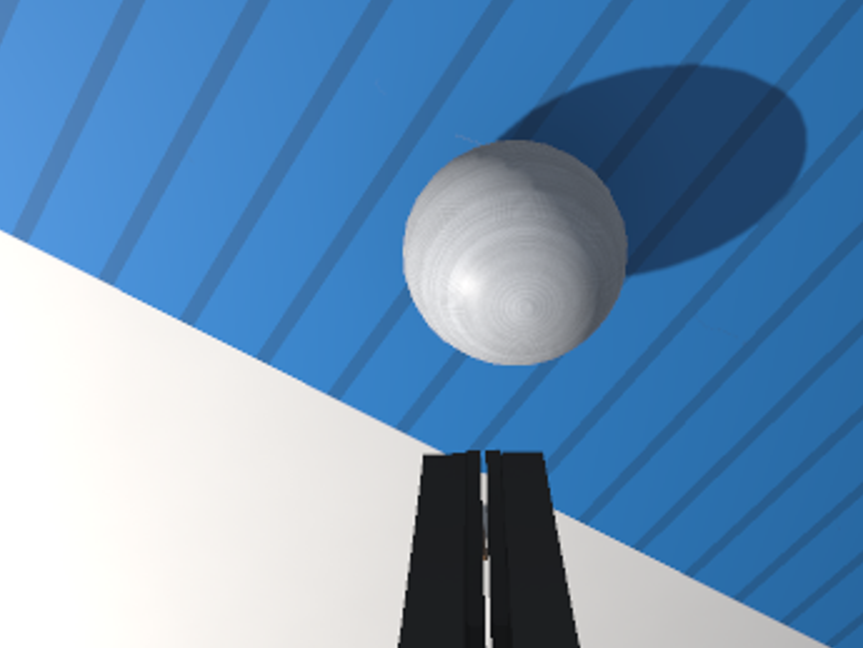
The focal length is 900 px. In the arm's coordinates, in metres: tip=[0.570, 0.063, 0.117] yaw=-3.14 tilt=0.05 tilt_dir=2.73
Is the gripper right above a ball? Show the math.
Ball: at (514, 253)
Where the gripper would land: (449, 108)
Error right in the image: about 0.015 m
Error up in the image: about -0.021 m
Image right, in the arm's axes = (cos(yaw), sin(yaw)) = (cos(-3.14), sin(-3.14)) = (-1.000, -0.002)
Image up, in the arm's axes = (-sin(yaw), cos(yaw)) = (0.002, -1.000)
Move = error right * image right + error up * image up = 0.015 * (-1.000, -0.002) + (-0.021) * (0.002, -1.000) = (-0.015, 0.021) m
Goal = tip + move = (0.570, 0.063) + (-0.015, 0.021) = (0.555, 0.084) m
Length of the move = sqrt((-0.015)^2 + 0.021^2) = 0.026 m
Lined up (within 0.02 m)? 0.026 >= 0.02, so no
